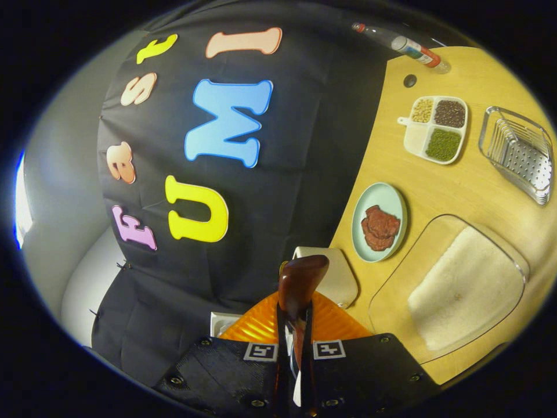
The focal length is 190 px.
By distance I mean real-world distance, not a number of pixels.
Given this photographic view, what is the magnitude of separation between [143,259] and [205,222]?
0.678 meters

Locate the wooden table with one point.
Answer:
(441,191)

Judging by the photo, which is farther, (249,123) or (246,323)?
(249,123)

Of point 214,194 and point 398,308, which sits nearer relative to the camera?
point 398,308

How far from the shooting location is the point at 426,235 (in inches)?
10.08

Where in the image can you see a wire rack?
(517, 154)

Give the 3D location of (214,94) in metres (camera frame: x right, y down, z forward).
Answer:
(-0.226, -0.440, 0.494)

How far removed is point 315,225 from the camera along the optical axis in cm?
74.4

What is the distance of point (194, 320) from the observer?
98.7 cm

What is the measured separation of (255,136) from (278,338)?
0.616 metres

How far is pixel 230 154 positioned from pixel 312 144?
28.4 centimetres

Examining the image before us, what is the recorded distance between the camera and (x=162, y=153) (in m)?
0.622

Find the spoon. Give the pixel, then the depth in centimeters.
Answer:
(299, 279), 8.8 centimeters

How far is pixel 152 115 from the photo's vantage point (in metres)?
0.533

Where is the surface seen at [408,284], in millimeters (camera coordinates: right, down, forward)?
(250, 166, 271)

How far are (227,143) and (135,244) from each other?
929 mm

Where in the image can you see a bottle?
(402, 44)

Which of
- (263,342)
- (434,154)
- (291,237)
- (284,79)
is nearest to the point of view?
(263,342)

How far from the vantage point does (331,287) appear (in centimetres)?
42.7

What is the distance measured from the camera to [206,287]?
0.993 metres

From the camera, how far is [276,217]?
733 mm
